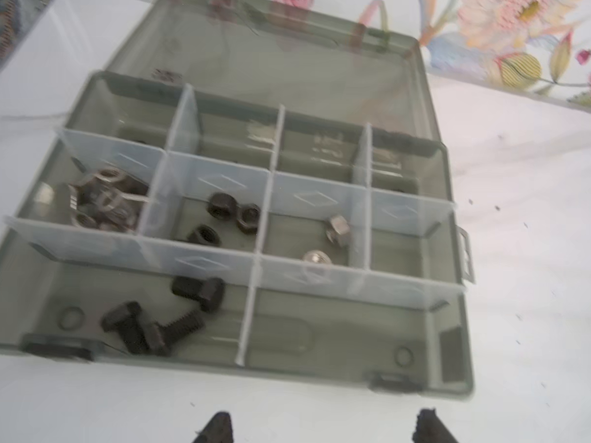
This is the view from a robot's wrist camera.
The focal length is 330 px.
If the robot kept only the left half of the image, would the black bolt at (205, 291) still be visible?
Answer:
yes
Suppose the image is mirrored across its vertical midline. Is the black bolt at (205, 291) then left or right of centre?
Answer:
right
